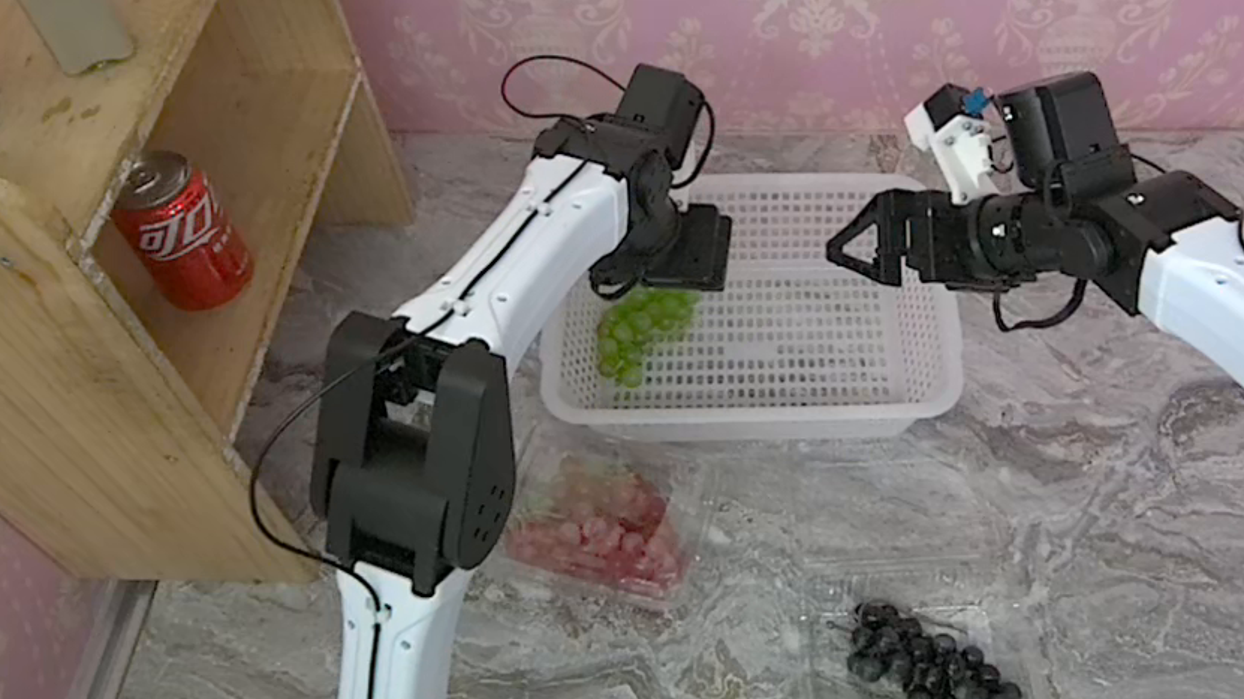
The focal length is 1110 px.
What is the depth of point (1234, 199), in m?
1.177
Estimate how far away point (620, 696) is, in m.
0.858
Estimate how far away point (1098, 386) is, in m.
1.030
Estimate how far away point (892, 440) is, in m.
0.996
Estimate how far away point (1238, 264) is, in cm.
59.4
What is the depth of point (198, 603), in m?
0.909
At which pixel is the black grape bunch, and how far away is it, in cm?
(936, 674), 83.5 cm
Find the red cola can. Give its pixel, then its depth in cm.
(196, 258), 77.4 cm
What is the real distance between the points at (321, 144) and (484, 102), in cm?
32.2
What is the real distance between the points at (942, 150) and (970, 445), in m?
0.316
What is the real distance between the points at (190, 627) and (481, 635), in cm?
23.5
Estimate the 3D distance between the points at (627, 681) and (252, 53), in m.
0.622
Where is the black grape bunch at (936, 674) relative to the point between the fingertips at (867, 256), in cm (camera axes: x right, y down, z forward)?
4.9, 31.3, -3.0
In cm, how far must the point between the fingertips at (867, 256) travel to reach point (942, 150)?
10.9
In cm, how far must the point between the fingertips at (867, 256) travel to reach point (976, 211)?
12.1
